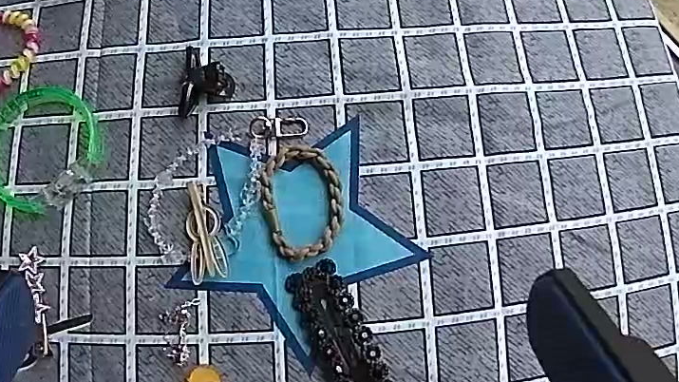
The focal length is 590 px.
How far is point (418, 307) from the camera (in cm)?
29.2
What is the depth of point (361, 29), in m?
0.358
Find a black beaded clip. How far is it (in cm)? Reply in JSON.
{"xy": [206, 81], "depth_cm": 33.4}
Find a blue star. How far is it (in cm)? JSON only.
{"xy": [369, 248], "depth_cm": 30.6}
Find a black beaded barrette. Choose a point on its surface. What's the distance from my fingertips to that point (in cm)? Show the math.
Where the fingertips would meet: at (282, 270), depth ≈ 12.9 cm
Black beaded barrette: at (348, 355), depth ≈ 27.9 cm
Forward = object depth - fingertip depth = 27.9 - 12.9 = 15.0 cm
Right of the fingertips ≈ 3.5 cm
Down from the fingertips ≈ 8.9 cm
Distance = √(forward² + right² + down²) = √(15.0² + 3.5² + 8.9²) = 17.8 cm
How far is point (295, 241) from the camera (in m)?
0.308
